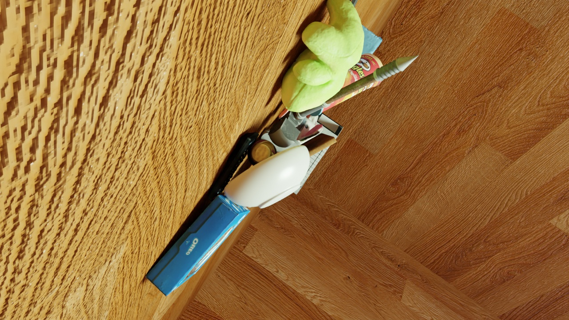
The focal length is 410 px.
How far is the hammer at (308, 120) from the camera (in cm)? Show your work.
Edge pixels: (276, 149), (401, 57)
True size across the view: about 28.6 cm
Apparent size = sqrt((401 - 276)^2 + (149 - 57)^2) = 155 px
Distance from the camera = focal length * true size / apparent size = 410 * 28.6 / 155 = 75.7 cm
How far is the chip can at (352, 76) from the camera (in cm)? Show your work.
Edge pixels: (373, 54), (323, 112)
True size across the view: about 18.4 cm
Apparent size = sqrt((373 - 323)^2 + (112 - 54)^2) = 77 px
Distance from the camera = focal length * true size / apparent size = 410 * 18.4 / 77 = 98.0 cm
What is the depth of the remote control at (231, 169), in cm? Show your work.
Edge pixels: (251, 132), (211, 200)
True size across the view: about 14.3 cm
Apparent size = sqrt((251 - 211)^2 + (200 - 132)^2) = 79 px
Distance from the camera = focal length * true size / apparent size = 410 * 14.3 / 79 = 74.2 cm
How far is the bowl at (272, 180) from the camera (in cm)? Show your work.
Edge pixels: (227, 198), (309, 155)
True size across the view: about 17.5 cm
Apparent size = sqrt((309 - 227)^2 + (198 - 155)^2) = 93 px
Distance from the camera = focal length * true size / apparent size = 410 * 17.5 / 93 = 77.2 cm
